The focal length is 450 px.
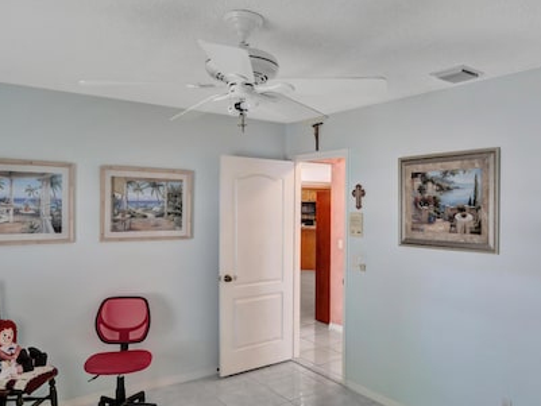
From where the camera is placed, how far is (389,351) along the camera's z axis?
11.7ft

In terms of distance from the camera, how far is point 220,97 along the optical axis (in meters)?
2.21

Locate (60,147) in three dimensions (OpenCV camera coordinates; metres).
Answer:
(-1.59, -0.42, 3.67)

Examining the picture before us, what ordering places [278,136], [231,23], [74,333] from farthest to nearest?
[278,136], [74,333], [231,23]

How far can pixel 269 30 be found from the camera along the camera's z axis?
89.8 inches

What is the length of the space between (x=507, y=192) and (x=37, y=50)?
2.97 metres

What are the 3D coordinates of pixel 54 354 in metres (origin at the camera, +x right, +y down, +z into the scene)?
(-1.65, 1.17, 3.66)

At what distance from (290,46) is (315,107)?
1.43 meters

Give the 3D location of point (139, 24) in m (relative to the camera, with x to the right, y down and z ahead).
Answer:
(-0.63, -0.87, 2.31)

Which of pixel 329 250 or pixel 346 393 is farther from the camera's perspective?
pixel 329 250

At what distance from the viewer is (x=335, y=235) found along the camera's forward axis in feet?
19.2

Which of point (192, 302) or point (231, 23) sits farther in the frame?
point (192, 302)

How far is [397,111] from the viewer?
139 inches

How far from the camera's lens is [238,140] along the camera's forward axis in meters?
4.50

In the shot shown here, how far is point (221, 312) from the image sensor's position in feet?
13.8

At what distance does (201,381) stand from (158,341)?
553mm

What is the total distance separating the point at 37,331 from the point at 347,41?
3.08 m

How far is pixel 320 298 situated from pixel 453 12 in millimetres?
4839

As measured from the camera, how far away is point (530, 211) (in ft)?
8.57

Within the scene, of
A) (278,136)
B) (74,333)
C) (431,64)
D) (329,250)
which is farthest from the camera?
(329,250)

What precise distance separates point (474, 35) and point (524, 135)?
832mm

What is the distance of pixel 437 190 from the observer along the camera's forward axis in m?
3.17

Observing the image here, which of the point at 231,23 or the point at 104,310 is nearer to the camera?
the point at 231,23
